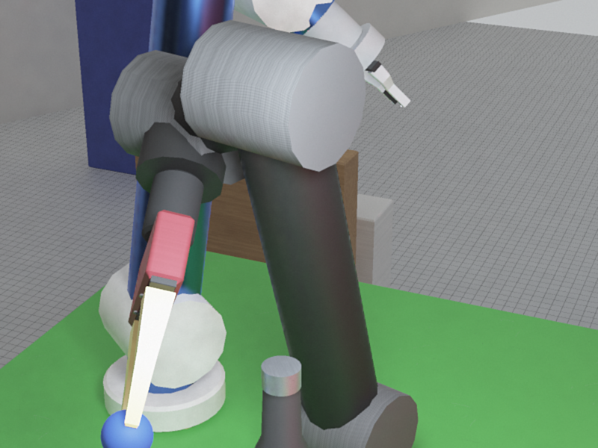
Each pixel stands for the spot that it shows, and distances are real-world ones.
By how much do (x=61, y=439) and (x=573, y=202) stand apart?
236.9cm

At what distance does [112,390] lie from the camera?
1291 millimetres

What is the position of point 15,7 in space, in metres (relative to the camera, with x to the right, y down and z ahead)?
(-0.969, -0.739, 3.842)

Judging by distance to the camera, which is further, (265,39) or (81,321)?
(81,321)

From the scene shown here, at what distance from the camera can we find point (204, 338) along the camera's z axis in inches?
49.48

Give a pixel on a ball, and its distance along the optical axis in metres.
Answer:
(125, 434), 0.839 metres

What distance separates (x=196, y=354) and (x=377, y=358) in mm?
269

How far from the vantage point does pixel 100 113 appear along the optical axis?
11.443 feet

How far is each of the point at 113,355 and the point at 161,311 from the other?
582mm

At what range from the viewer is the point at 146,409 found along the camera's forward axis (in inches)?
49.62

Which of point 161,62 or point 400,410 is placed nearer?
point 161,62

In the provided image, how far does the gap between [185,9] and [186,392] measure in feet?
1.441

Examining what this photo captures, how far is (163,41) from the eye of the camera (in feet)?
3.750

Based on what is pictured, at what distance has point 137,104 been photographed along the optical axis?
3.217ft

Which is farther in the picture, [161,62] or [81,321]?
[81,321]

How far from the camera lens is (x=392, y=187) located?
344.7cm

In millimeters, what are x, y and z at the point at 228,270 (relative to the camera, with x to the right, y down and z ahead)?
(-103, 68, 1638)

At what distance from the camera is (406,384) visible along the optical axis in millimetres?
1366
